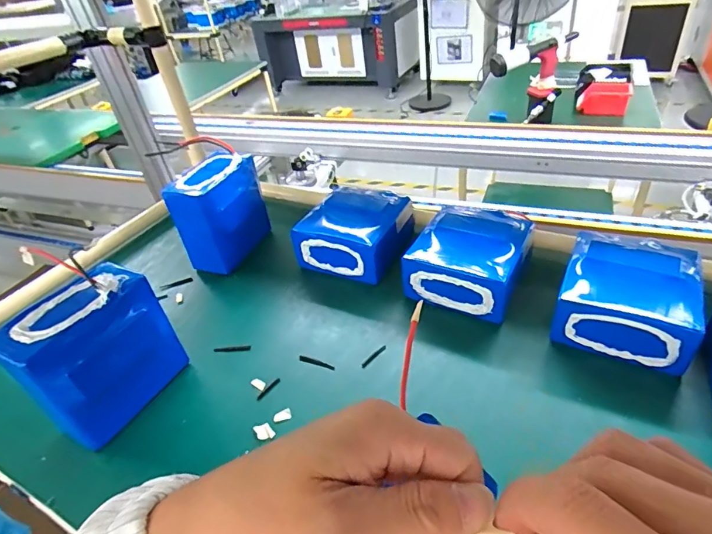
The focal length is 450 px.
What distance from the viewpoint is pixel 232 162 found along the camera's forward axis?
70.5cm

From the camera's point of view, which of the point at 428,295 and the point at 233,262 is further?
the point at 233,262

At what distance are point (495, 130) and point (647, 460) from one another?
129.5cm

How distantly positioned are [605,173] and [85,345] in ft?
4.316

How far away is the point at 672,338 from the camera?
0.455 meters

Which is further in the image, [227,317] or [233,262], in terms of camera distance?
[233,262]

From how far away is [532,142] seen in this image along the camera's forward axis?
128.6 centimetres

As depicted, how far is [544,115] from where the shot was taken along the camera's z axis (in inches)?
52.18

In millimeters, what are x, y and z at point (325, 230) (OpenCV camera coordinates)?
(-46, -56, 688)

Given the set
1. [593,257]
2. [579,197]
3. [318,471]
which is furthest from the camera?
[579,197]

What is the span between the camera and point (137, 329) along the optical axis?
51.4cm

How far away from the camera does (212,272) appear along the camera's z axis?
741mm

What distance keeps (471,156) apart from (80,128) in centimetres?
195.8

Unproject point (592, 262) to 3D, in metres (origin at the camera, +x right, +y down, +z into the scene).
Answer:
(0.283, -0.006, 0.527)

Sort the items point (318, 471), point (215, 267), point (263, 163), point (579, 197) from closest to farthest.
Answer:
point (318, 471) → point (215, 267) → point (263, 163) → point (579, 197)

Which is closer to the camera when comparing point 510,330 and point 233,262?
point 510,330

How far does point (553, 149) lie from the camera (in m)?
1.274

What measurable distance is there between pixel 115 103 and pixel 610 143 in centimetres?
133.9

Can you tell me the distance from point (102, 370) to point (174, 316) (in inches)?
7.92

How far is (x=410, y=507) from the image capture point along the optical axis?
15.7 cm

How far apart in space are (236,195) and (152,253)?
254 millimetres

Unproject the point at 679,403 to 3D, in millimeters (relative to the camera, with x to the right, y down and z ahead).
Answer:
(342, 144, 463)

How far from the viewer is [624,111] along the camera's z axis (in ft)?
4.334
